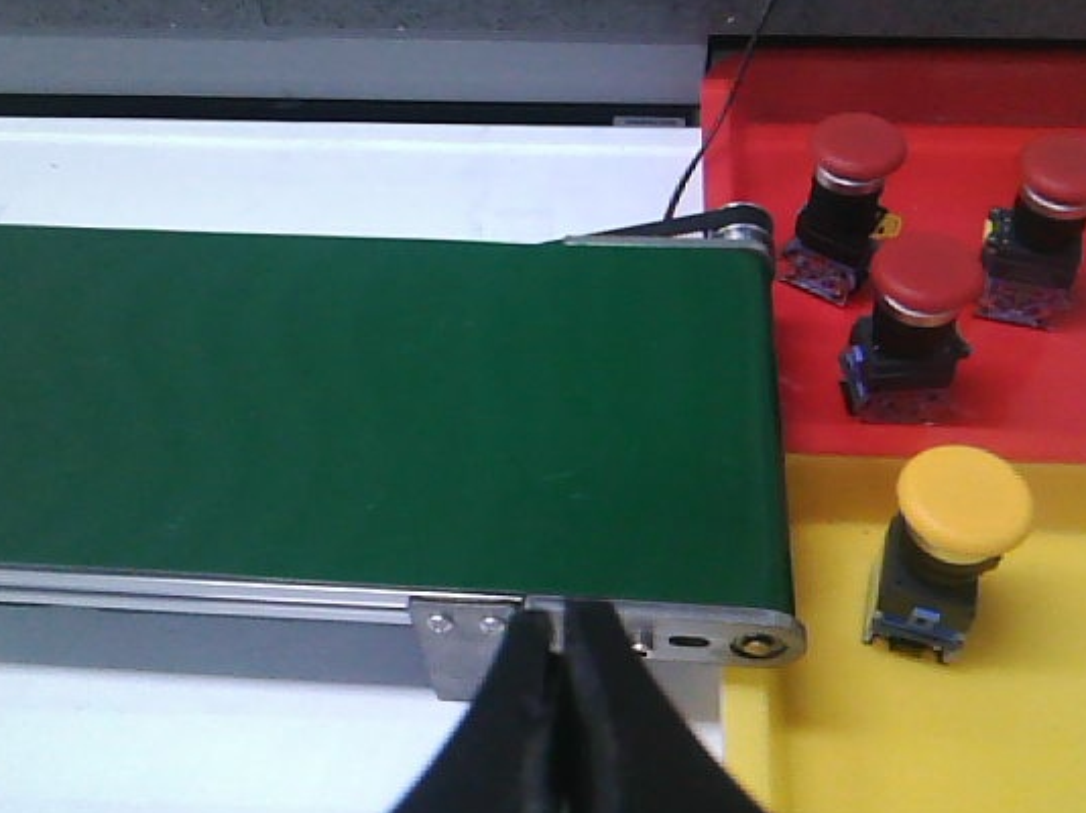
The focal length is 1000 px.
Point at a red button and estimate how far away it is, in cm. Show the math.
Pixel: (855, 145)
Edges: (812, 146), (906, 146)
Size in the image = 906 - 812 = 94 px
True size ~ 3.6 cm
Depth = focal length * true size / size in the image = 1000 * 3.6 / 94 = 38.3 cm
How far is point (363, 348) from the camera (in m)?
0.35
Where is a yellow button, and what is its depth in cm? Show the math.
Pixel: (962, 501)
Edges: (938, 447), (992, 556)
Size in the image = sqrt((992 - 938)**2 + (556 - 447)**2) = 122 px
True size ~ 3.6 cm
Depth = focal length * true size / size in the image = 1000 * 3.6 / 122 = 29.5 cm
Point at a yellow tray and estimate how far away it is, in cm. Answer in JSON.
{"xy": [1017, 781], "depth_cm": 31.5}
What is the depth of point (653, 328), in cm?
35.1
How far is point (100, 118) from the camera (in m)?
0.56
